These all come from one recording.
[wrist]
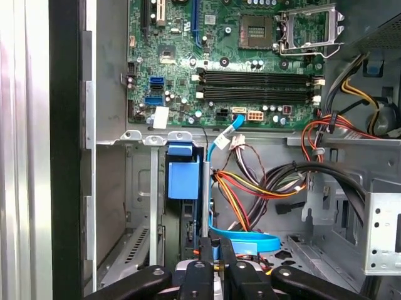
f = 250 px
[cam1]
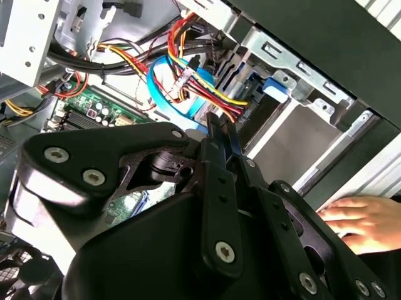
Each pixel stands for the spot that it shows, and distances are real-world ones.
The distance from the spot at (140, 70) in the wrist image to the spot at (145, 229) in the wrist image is 0.199 metres.
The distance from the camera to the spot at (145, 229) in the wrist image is 0.312 metres.
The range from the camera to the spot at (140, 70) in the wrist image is 0.307 metres.
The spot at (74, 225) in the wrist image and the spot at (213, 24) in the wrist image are 0.271 metres apart.
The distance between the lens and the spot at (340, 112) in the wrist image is 0.321 metres.
